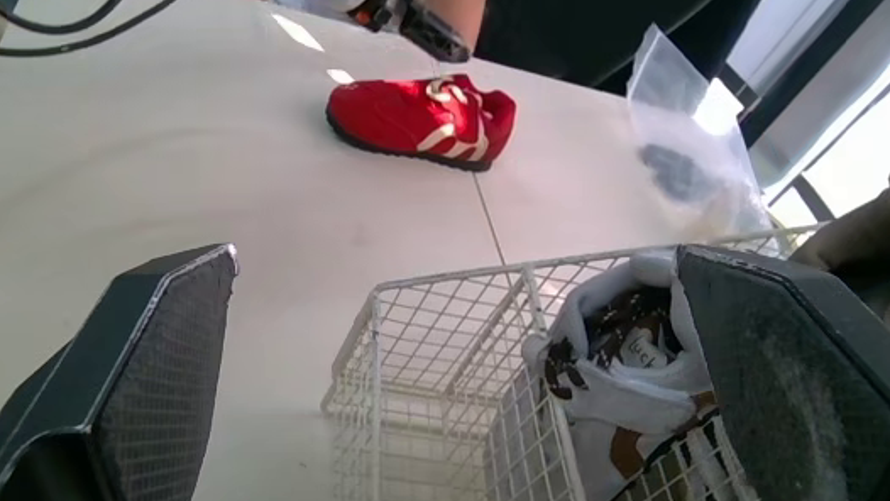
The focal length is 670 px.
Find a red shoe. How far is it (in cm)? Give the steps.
Location: (444, 122)
Edges: (332, 96), (510, 131)
Span in pixels = √((510 − 332)² + (131 − 96)²) = 181 px
True span ≈ 15.8 cm
Depth = focal length × true span ÷ span in pixels = 670 × 15.8 ÷ 181 = 58.5 cm
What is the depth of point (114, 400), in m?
0.062
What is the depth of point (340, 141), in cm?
55.6
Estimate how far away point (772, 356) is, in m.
0.075
